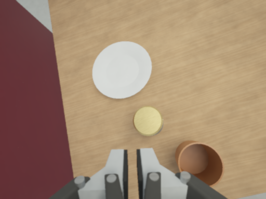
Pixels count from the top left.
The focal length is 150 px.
move to the mug at pixel (200, 161) in tool frame: 194mm right; 236mm down; 236mm forward
forward fingertip travel left to the plate at pixel (121, 69): 449mm
depth at the can at pixel (148, 121): 357mm
the can at pixel (148, 121) offset left or right of the gripper: 44mm right
